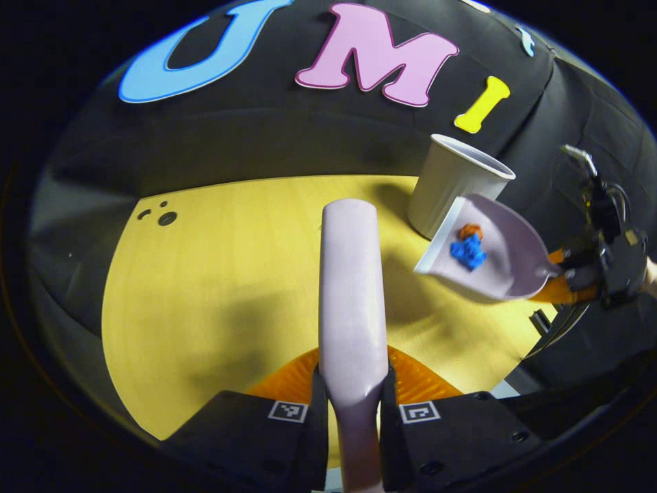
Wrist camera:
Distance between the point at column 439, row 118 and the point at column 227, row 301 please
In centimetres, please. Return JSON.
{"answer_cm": 67.9}
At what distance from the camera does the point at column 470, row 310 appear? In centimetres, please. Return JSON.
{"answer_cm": 35.3}
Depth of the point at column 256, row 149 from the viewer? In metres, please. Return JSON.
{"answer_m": 0.435}
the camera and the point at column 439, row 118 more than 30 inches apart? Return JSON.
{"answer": false}
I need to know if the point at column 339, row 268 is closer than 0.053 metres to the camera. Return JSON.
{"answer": false}
